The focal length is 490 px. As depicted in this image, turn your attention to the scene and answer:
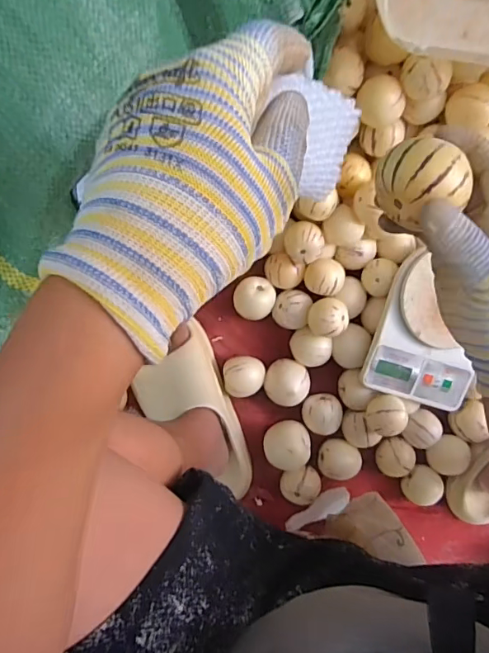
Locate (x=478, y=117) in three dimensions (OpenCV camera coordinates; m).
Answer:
(0.272, -0.242, 0.563)

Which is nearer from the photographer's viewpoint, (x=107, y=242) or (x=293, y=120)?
(x=107, y=242)

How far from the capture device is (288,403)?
68.3 cm

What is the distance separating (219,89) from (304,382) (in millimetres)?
555

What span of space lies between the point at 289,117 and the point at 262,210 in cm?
5.3

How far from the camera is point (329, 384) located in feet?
2.363

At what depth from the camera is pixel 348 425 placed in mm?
708

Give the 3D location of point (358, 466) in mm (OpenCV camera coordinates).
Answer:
(170, 210, 719)

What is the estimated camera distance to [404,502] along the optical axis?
74.9cm

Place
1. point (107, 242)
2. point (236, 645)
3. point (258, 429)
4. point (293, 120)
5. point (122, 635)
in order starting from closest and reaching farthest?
point (107, 242) < point (293, 120) < point (122, 635) < point (236, 645) < point (258, 429)

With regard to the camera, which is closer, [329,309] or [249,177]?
[249,177]

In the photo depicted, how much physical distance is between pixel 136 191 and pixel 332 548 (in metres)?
0.431

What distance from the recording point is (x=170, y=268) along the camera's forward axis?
0.161 m

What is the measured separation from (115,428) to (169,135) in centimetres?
24.6

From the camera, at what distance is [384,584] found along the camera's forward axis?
0.429 m

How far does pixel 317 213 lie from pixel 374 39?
0.642 ft

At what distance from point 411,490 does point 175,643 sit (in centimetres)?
50.6

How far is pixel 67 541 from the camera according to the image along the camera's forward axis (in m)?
0.197

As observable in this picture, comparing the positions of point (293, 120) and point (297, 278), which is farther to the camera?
point (297, 278)

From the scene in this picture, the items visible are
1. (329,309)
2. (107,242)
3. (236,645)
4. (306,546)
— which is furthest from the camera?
(329,309)

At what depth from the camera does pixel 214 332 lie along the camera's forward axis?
721mm

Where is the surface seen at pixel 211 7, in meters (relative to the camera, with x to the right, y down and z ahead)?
(-0.025, -0.248, 0.383)

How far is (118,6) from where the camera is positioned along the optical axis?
1.187 feet
